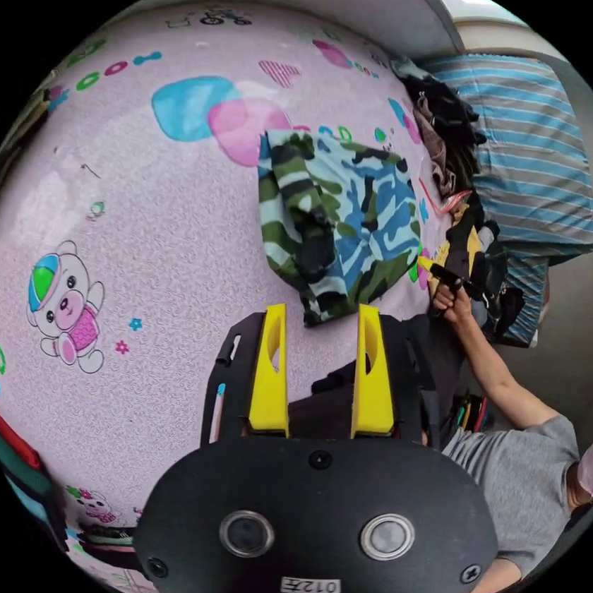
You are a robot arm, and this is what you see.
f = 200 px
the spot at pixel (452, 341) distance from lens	47.0 centimeters.
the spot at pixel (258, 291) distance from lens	27.9 centimeters.
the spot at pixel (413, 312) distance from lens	56.3 centimeters.
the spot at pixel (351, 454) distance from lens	4.3 centimeters.
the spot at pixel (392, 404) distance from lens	6.1 centimeters.
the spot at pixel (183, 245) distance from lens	21.9 centimeters.
